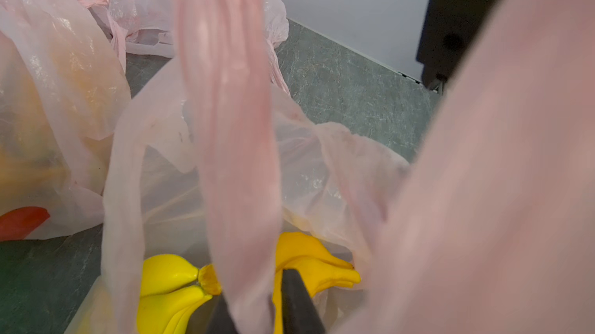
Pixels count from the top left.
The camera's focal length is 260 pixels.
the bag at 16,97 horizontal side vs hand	left
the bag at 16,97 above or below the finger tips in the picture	above
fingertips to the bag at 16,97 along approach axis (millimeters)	144
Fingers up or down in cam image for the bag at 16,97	up
